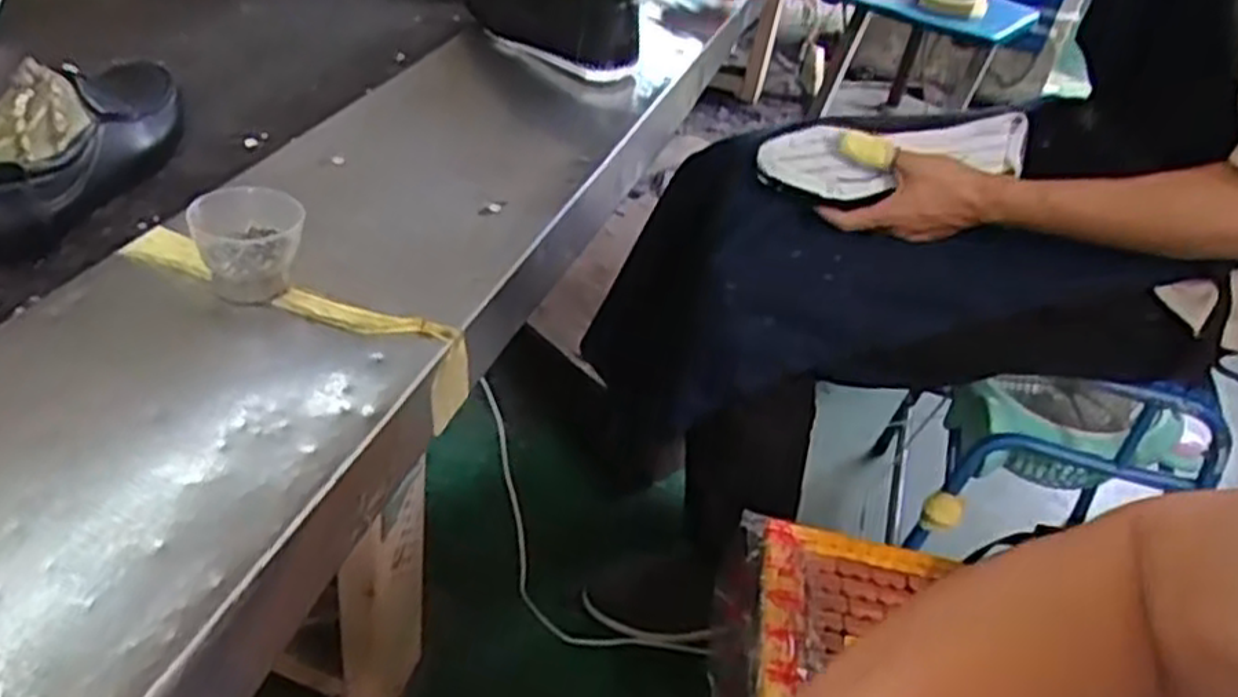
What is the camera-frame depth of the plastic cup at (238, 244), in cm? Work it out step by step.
Edges: (185, 217), (306, 217)
Physical size across the line of sight ≈ 7.4 cm
Size in pixels = 306 − 185 = 121 px
Focal length ≈ 930 px
Depth = focal length × physical size ÷ size in pixels = 930 × 7.4 ÷ 121 = 56.9 cm
